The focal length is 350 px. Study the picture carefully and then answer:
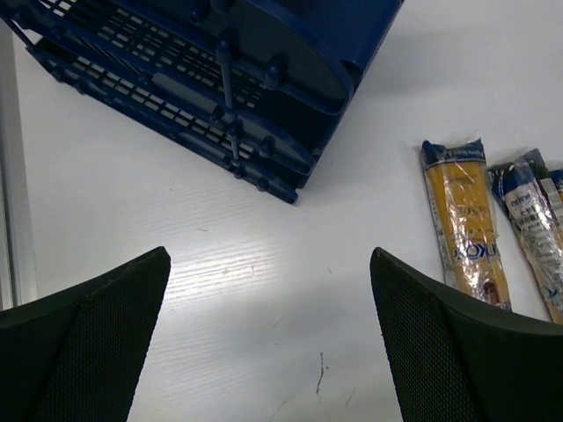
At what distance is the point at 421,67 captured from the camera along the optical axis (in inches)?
17.62

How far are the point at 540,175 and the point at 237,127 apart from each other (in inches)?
13.81

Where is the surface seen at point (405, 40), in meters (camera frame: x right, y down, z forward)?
(0.164, -0.230, 0.455)

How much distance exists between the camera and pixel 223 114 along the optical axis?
10.44 inches

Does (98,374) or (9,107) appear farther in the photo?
(9,107)

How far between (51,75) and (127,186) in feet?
0.554

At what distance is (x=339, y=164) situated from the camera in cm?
40.9

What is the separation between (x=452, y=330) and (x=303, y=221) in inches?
12.44

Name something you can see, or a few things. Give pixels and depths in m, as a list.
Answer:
- crates (203,98): 0.256 m

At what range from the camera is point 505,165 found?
40.4 centimetres

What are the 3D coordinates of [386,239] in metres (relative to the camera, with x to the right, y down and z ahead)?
(0.120, 0.029, 0.394)

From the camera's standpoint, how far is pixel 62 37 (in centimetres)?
30.3

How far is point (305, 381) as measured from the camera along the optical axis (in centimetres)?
35.5

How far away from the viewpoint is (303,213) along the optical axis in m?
0.393

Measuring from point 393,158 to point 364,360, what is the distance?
0.765 ft

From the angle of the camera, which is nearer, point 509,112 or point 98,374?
point 98,374

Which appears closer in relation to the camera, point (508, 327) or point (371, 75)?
point (508, 327)

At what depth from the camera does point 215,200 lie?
1.273 ft
